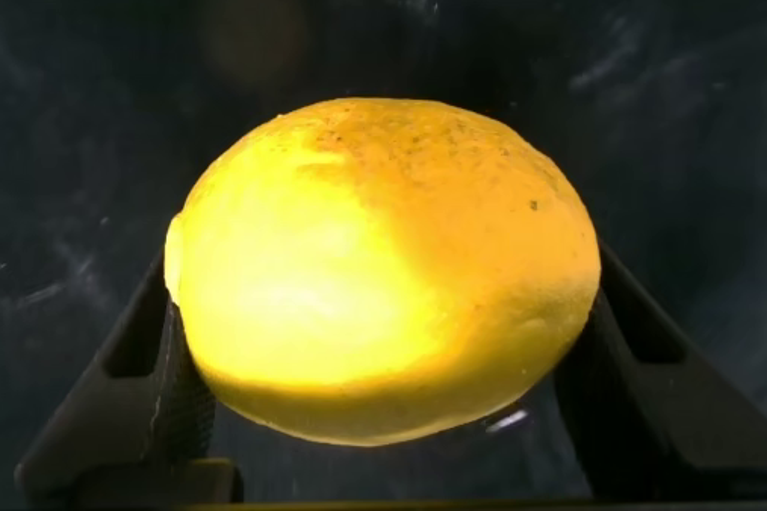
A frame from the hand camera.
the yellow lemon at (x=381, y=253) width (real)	2.7 inches
